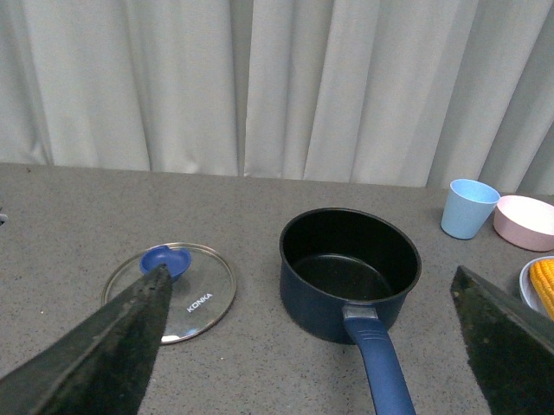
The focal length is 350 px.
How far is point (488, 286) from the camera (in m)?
0.086
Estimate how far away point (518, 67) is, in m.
0.604
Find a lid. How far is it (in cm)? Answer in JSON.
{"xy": [202, 296], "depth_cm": 45.2}
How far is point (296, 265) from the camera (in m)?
0.498
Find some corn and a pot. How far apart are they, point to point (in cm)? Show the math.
Corn: at (541, 272), depth ~ 47.9 cm
Pot: at (351, 268), depth ~ 50.8 cm
Gap in the image plane ~ 26.2 cm
Depth gap = 50.8 - 47.9 = 2.9 cm
Distance = sqrt(gap in the image plane**2 + depth gap**2) = sqrt(26.2**2 + 2.9**2) = 26.4 cm
